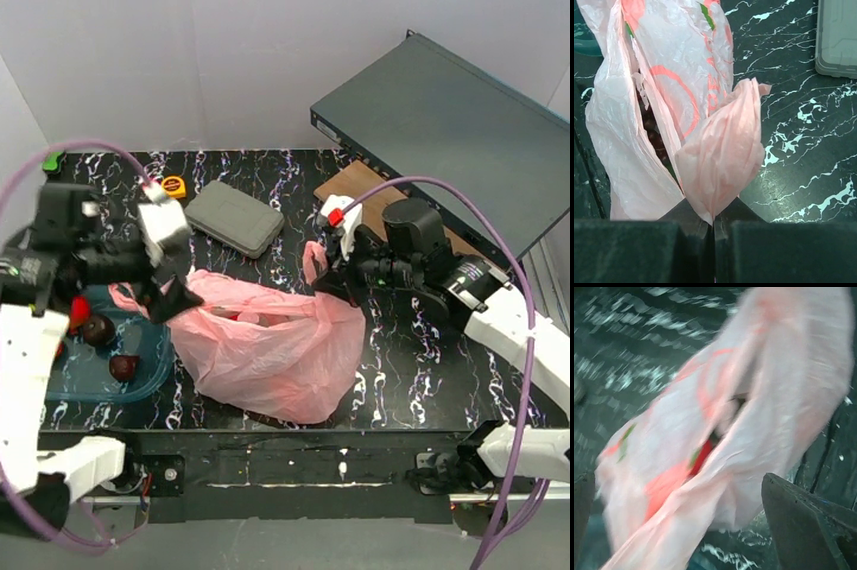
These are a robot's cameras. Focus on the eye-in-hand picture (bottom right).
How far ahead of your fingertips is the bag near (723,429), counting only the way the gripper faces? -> 104 mm
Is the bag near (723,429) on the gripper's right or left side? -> right
